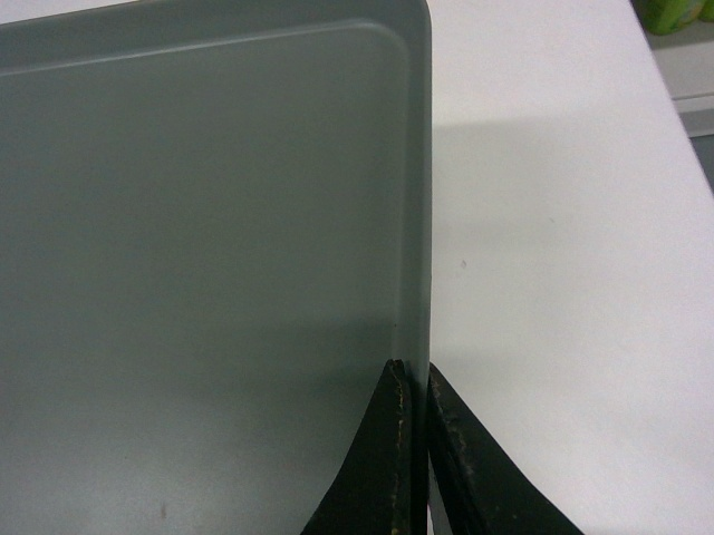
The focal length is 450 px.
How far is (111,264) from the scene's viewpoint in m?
0.139

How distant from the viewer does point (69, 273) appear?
0.458 feet

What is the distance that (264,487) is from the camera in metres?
0.103

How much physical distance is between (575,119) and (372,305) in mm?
200

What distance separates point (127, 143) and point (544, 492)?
0.211 meters

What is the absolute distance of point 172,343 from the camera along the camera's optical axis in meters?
0.123

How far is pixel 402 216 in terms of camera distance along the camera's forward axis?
0.129 m

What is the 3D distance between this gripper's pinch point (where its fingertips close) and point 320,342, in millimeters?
27

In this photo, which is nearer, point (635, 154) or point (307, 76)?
point (307, 76)

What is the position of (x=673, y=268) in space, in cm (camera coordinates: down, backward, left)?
(-0.5, -20.6, -14.2)

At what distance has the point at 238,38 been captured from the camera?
0.173 m

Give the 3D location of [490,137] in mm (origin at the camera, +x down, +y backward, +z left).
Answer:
(-81, -255, -71)

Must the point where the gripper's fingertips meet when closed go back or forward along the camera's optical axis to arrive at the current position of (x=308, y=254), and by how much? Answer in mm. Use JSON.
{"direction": "forward", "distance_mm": 29}

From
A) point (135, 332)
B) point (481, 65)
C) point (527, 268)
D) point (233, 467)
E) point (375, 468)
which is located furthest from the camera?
point (481, 65)

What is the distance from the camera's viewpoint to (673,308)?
0.651ft

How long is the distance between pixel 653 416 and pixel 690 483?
0.026 m

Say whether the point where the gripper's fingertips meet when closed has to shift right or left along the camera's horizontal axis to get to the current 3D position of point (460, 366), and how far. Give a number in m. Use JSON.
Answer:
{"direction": "right", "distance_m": 0.034}

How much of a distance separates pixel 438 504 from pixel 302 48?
0.160 meters

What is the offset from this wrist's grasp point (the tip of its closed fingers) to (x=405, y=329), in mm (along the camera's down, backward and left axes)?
(-11, -2, 0)

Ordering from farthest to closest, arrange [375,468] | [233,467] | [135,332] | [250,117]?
[250,117], [135,332], [233,467], [375,468]

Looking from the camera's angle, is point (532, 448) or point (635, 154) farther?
point (635, 154)

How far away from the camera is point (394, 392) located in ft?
0.282

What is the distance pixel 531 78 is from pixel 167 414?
26.5cm

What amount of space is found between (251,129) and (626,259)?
0.179m

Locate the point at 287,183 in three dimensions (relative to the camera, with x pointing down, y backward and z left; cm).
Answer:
(-3.1, -14.4, 2.5)

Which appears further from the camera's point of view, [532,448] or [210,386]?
[532,448]

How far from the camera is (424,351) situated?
0.097 meters
